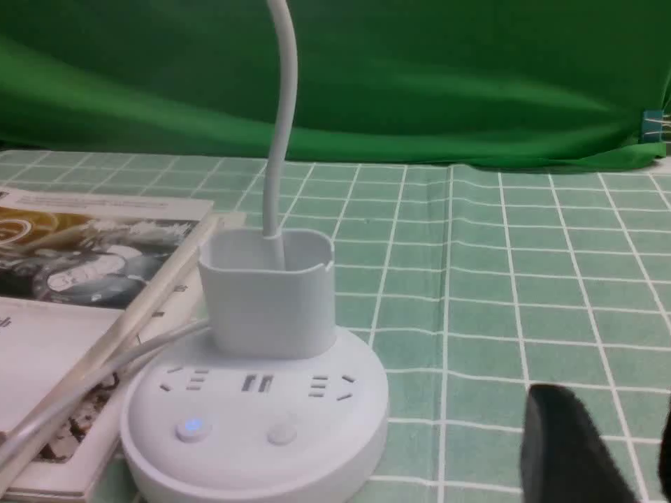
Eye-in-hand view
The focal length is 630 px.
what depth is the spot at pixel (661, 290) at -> Approximately 43.6 cm.
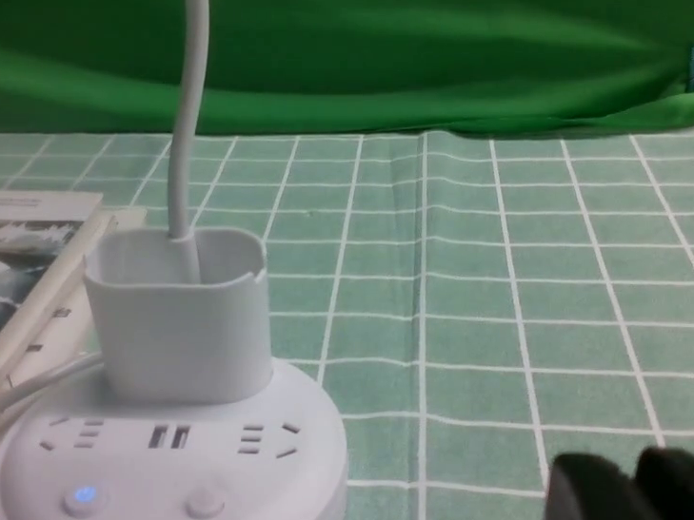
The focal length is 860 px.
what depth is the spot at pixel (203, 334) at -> Approximately 32.3 cm.
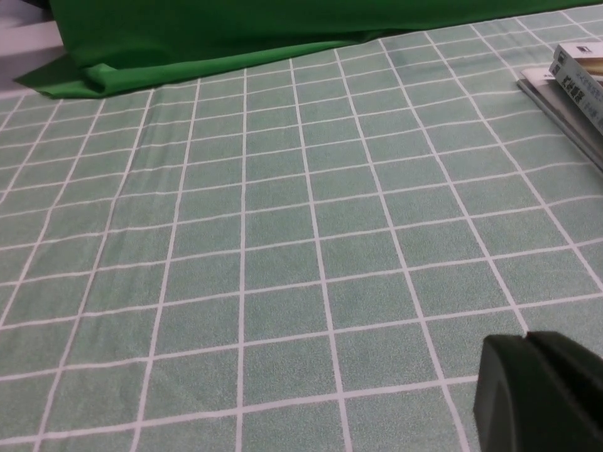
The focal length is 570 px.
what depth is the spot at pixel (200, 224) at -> Approximately 39.6 cm.
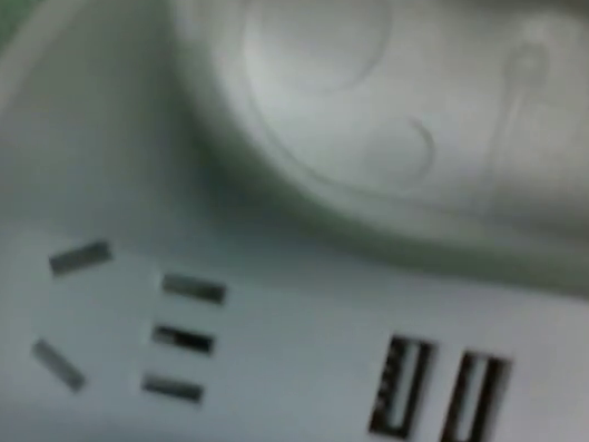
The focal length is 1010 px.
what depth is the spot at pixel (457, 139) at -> Approximately 12.1 cm.
